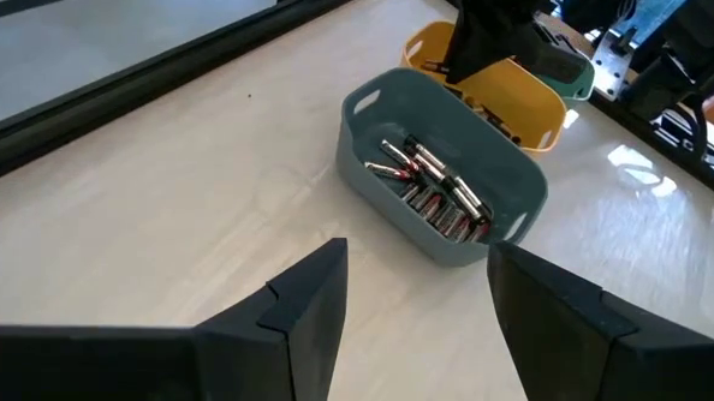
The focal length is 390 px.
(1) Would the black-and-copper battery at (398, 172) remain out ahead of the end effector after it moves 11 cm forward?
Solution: Yes.
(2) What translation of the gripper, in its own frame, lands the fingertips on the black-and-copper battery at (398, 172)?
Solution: 1.1 cm to the right; 4.1 cm down; 20.9 cm forward.
